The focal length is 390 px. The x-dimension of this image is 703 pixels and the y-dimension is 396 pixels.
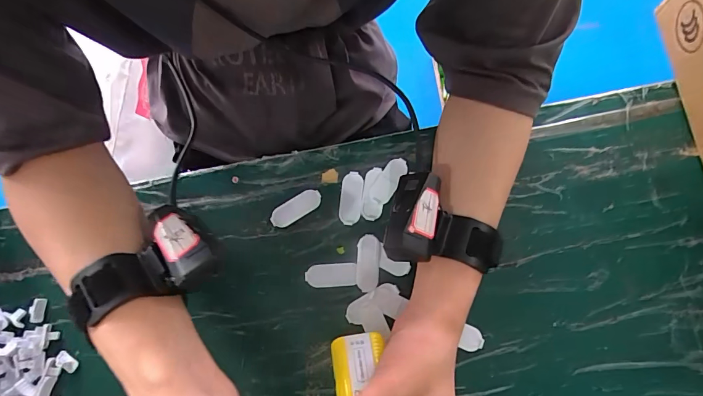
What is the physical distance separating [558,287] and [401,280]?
0.451 ft

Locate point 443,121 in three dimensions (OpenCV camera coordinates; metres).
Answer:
(0.082, -0.069, 0.348)

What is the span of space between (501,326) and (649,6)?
199.1 centimetres

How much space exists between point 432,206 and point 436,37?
0.15m

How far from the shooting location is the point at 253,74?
45.8 centimetres

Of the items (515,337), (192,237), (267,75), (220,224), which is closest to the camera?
(192,237)

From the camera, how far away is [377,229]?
0.36 meters

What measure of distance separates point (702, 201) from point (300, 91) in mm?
419

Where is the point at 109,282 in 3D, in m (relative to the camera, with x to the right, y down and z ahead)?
(-0.148, 0.051, 0.236)

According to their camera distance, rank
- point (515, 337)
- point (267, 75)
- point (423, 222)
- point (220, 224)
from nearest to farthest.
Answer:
point (423, 222) → point (515, 337) → point (220, 224) → point (267, 75)

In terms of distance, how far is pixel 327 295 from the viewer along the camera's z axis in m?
0.35

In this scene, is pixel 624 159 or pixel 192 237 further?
pixel 624 159

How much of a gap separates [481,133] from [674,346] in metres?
0.24

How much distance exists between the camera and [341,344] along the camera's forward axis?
298 mm

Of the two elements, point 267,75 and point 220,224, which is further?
point 267,75

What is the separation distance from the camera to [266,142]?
1.606 feet

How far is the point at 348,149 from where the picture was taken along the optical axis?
0.38 m

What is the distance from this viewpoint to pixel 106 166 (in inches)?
12.28

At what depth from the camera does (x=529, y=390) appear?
1.048ft

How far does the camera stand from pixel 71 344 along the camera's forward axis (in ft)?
1.13

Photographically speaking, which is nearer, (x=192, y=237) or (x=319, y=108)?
(x=192, y=237)

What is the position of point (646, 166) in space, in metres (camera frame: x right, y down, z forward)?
(0.274, -0.029, 0.359)

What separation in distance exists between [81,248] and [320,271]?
181 millimetres
